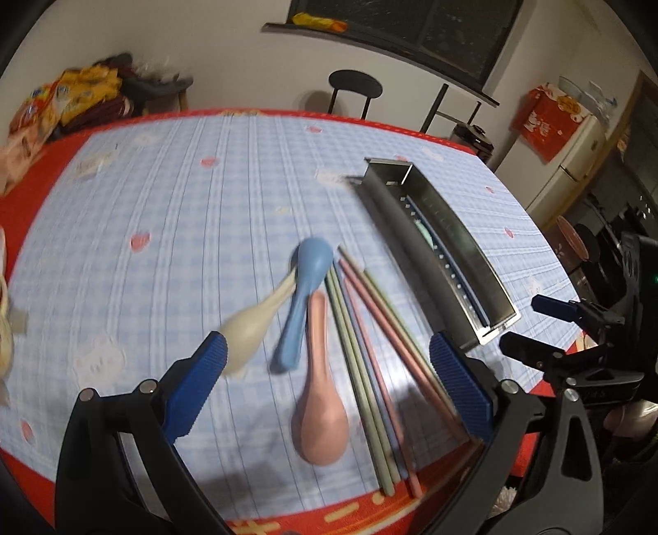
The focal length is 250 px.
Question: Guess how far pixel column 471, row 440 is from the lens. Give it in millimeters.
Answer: 179 mm

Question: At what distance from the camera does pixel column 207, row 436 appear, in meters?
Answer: 0.14 m

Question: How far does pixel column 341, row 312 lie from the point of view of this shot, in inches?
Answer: 9 in

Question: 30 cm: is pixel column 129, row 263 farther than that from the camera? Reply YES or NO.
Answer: NO

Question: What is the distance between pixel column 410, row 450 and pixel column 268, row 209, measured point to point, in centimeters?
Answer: 29 cm

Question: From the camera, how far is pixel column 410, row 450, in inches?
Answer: 7 in

